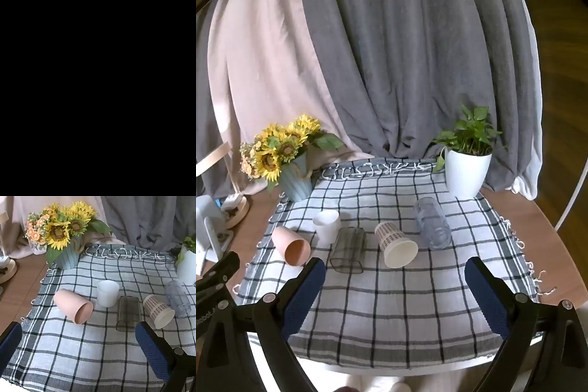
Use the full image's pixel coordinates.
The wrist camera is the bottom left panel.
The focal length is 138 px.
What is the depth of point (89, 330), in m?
0.368
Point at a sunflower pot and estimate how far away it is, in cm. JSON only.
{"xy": [68, 259], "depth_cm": 54.8}
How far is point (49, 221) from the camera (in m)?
0.395
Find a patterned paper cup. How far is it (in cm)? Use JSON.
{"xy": [159, 311], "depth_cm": 32.4}
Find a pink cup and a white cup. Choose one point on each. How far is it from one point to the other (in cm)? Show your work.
Pink cup: pixel (73, 308), depth ≈ 35.0 cm
White cup: pixel (108, 293), depth ≈ 37.9 cm
Difference in the image plane ≈ 10.3 cm
Depth difference = 37.9 - 35.0 = 2.9 cm
Total distance = sqrt(difference in the image plane^2 + depth difference^2) = sqrt(10.3^2 + 2.9^2) = 10.7 cm
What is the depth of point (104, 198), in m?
0.536
